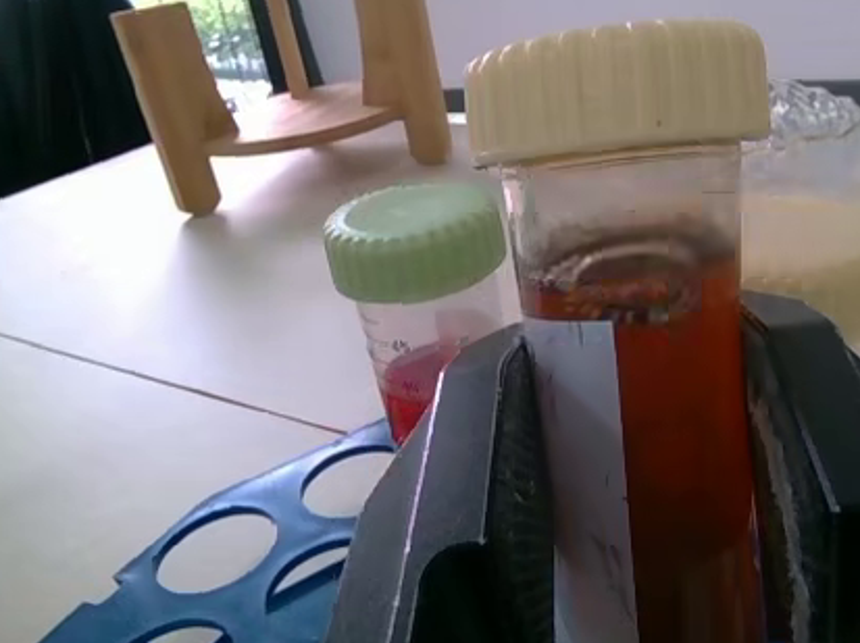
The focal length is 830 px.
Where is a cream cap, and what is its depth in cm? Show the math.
Location: (634, 84)
Opposite edges: (467, 103), (766, 73)
Apparent span = √((766 - 467)² + (103 - 73)²) = 301 px
Physical span ≈ 3.0 cm
Depth = focal length · physical span / apparent span = 830 · 3.0 / 301 = 8.3 cm
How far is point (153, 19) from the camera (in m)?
0.544
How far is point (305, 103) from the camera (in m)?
0.653
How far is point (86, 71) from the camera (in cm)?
98.9
